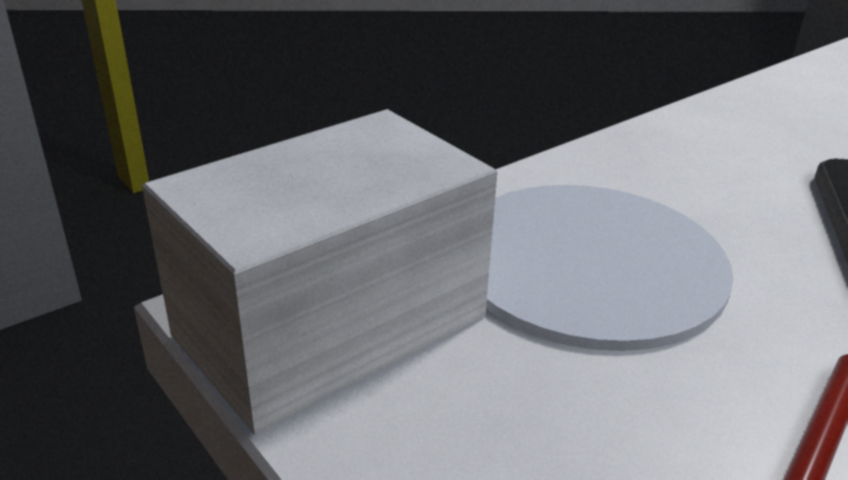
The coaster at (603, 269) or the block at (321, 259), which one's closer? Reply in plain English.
In the depth comparison of the block at (321, 259) and the coaster at (603, 269), the closer one is the block.
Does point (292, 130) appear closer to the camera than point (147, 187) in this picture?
Nope
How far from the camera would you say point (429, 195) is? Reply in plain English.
The camera is separated from point (429, 195) by 21.1 cm.
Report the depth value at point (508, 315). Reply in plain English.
The distance between the lens and point (508, 315) is 24.8 cm.
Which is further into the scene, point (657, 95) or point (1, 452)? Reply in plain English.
Out of point (657, 95) and point (1, 452), the one further from the camera is point (657, 95).
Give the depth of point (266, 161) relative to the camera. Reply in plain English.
The depth at point (266, 161) is 22.4 cm.
